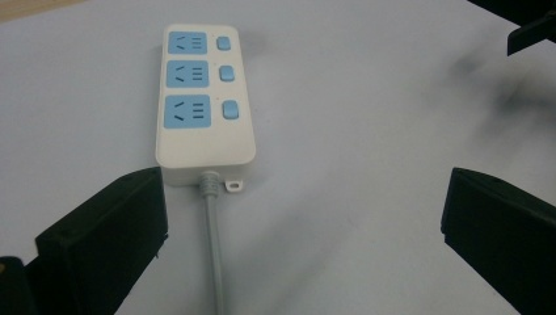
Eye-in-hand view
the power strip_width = 6.9 centimeters
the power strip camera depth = 22.8 centimeters
